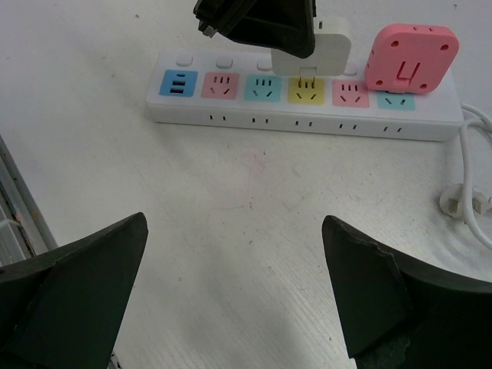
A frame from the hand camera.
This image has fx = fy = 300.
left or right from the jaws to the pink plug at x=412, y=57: right
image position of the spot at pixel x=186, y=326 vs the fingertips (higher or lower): lower
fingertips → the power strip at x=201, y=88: 19 centimeters
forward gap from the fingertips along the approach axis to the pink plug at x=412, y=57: 17 centimeters
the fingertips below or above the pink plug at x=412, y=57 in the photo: below
